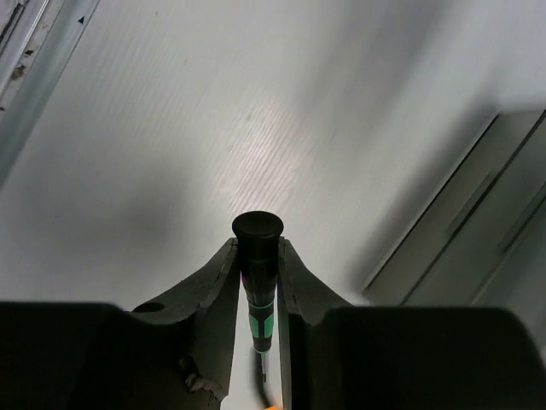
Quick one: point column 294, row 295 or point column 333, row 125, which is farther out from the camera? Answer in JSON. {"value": "point column 333, row 125"}
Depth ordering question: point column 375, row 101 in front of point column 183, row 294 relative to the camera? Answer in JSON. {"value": false}
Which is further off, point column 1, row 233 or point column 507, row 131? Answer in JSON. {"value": "point column 507, row 131"}
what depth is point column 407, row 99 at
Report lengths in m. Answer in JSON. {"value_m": 0.318}
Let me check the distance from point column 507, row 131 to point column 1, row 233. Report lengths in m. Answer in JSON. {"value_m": 0.453}
